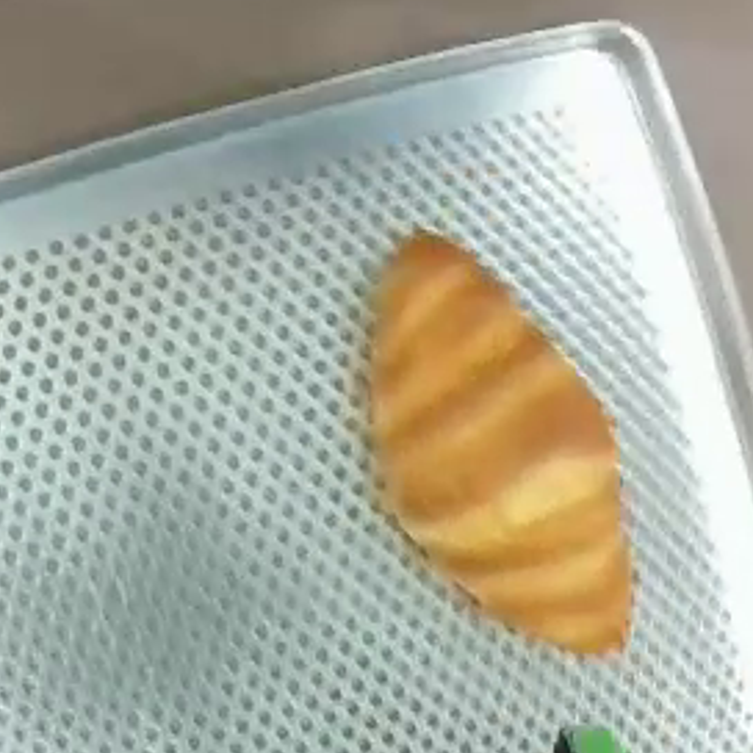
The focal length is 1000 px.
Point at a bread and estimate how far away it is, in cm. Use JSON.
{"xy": [491, 430], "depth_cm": 28.1}
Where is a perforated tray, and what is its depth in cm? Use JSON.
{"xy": [4, 458], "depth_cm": 31.2}
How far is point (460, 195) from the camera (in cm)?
32.7
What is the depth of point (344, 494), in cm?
32.4
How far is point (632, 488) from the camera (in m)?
0.34
